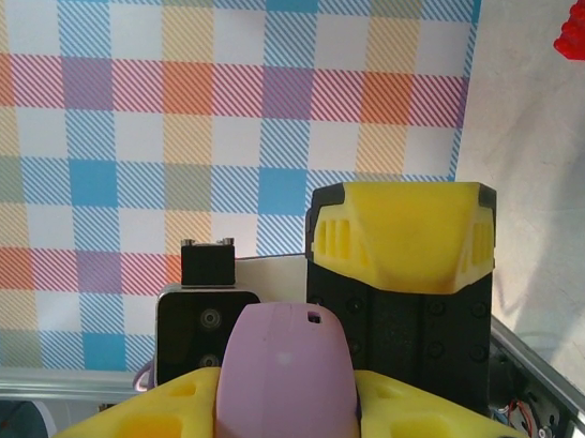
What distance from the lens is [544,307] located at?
0.474 m

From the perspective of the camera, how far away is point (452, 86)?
754mm

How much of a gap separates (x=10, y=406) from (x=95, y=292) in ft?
9.832

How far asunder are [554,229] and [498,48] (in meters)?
0.288

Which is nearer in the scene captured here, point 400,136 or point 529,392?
point 529,392

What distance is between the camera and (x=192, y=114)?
74.7cm

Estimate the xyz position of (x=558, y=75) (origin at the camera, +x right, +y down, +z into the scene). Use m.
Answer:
(0.295, -0.159, 0.478)

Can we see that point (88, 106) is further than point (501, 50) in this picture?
Yes

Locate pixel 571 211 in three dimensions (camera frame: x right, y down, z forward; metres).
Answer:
(0.290, -0.008, 0.444)

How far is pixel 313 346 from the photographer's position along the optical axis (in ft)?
0.269

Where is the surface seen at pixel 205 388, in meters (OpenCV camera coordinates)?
(-0.017, 0.033, 0.079)

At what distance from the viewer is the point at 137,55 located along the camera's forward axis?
723mm

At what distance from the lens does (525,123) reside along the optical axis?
1.755ft

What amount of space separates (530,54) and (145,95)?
589mm

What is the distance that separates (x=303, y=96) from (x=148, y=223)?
36.8 centimetres

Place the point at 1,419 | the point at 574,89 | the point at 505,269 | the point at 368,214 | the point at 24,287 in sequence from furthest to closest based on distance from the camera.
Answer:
the point at 1,419, the point at 24,287, the point at 505,269, the point at 574,89, the point at 368,214

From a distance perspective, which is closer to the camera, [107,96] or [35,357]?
[107,96]

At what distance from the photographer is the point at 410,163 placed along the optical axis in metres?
0.780

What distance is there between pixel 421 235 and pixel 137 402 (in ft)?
0.228

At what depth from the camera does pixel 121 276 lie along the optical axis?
80.7cm

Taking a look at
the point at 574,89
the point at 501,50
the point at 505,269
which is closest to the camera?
the point at 574,89

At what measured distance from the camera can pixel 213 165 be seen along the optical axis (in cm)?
76.7

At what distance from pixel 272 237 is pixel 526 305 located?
438 mm
